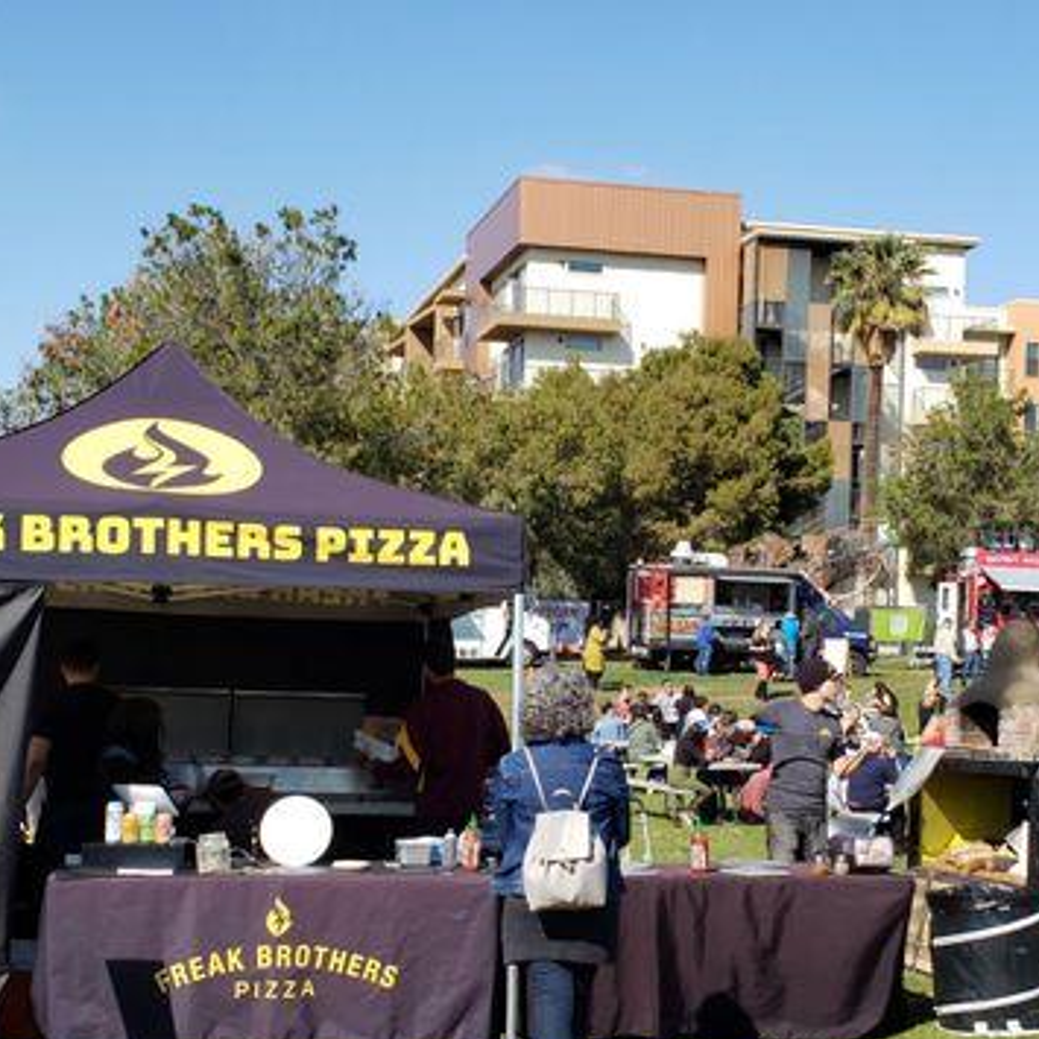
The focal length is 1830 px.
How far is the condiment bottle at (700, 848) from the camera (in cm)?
827.3
